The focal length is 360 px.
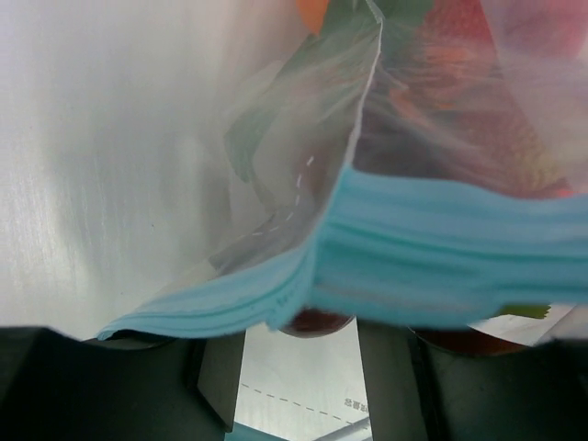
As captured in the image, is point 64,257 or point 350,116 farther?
point 350,116

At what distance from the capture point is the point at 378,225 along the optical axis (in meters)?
0.104

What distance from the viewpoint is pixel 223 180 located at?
0.175m

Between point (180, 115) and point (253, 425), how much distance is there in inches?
5.29

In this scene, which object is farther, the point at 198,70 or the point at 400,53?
the point at 400,53

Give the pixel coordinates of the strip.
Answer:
[441,248]

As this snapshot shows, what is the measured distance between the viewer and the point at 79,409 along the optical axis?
1.25 inches

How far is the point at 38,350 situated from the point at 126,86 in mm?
147

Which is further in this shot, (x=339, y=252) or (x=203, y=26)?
(x=203, y=26)

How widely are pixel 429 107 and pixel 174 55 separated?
146mm

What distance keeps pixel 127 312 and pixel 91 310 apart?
1.4 centimetres

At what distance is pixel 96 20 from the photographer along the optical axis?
145 mm

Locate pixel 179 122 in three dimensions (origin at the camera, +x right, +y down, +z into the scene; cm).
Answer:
(-5.5, -4.5, 16.4)

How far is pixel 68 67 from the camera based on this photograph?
0.466ft

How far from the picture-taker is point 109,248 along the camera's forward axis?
15.6 cm

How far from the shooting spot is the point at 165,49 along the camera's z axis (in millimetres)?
158

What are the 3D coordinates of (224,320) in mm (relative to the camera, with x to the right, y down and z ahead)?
(-18, 23, 85)

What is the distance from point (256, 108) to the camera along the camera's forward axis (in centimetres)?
17.6
